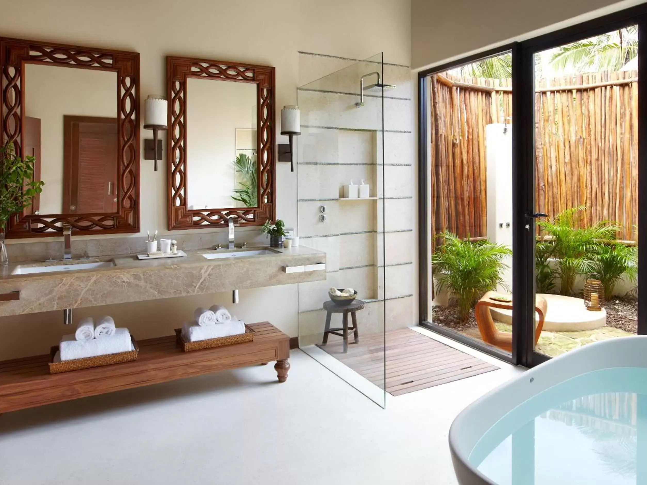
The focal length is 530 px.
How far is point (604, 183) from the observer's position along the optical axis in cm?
331

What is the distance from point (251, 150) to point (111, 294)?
1527mm

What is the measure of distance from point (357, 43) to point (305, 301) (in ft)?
7.14

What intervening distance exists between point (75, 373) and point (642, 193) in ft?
11.0

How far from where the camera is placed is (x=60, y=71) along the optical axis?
3.35 m

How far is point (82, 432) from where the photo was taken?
293 centimetres

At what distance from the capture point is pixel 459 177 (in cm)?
439

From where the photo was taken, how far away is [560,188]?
3555 millimetres

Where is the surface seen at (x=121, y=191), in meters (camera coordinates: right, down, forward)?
(-1.36, -0.34, 3.55)

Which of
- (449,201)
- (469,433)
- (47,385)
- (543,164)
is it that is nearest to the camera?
(469,433)

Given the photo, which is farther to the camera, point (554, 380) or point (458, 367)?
point (458, 367)

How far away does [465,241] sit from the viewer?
4364 millimetres

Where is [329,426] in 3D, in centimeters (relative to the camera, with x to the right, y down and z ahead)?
(3, 103, 298)

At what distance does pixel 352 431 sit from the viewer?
292cm

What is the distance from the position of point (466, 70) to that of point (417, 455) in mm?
3003

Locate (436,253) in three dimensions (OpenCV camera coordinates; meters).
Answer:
(0.98, 0.10, 4.67)

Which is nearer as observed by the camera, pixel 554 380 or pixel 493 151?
pixel 554 380

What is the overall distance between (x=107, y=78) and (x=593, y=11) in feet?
9.90

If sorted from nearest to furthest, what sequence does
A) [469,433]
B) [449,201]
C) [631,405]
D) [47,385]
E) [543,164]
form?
[469,433] < [631,405] < [47,385] < [543,164] < [449,201]

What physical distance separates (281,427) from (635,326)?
2155 millimetres

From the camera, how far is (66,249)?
11.0 ft

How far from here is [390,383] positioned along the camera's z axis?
142 inches
